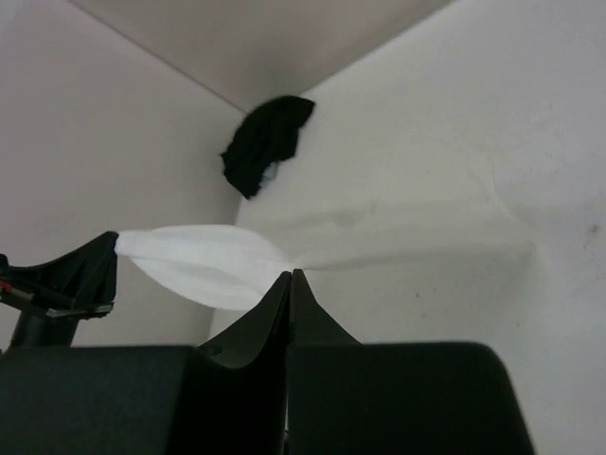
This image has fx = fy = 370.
depth reading for the surface at (x=372, y=81): 0.701m.
depth reading for the surface at (x=207, y=41): 0.822m.
depth reading for the surface at (x=403, y=252): 0.516m.
